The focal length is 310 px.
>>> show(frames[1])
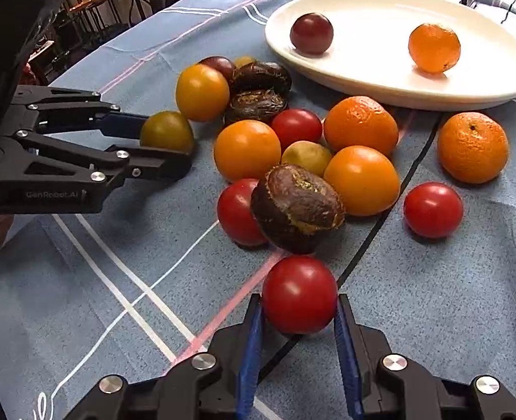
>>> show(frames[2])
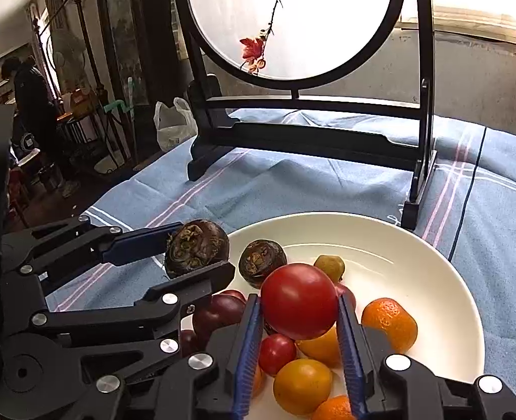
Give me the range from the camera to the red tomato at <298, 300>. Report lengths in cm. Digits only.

10.9

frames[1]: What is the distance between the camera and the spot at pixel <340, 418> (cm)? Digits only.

9.8

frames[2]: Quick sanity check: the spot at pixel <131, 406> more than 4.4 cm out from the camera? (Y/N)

Y

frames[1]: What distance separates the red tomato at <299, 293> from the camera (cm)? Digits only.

10.5

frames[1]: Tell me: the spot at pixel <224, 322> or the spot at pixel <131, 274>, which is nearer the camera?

spot at pixel <224, 322>

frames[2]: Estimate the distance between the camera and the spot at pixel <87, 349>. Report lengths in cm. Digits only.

9.8

